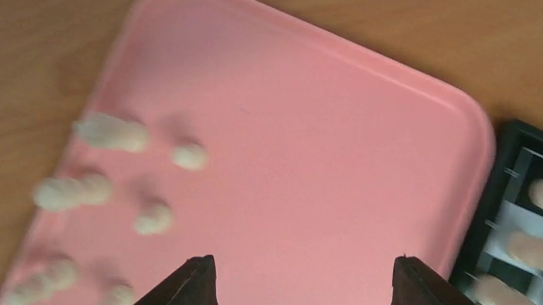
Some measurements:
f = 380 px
Query: The pink tray near (350,159), left of the hand or right of it?
Result: right
Query: Still short of the pink tray near (350,159) after the jaws advance 10 inches straight ahead? Write 1 for yes and 0 for no.
Result: 0
Query: sideways move needed to align with the small cream pawn near (155,220) in inches?
Result: left by 3.4 inches
Query: How far forward must the end effector still travel before its fingertips come level with the small cream pawn near (155,220) in inches?
Result: 4.2 inches
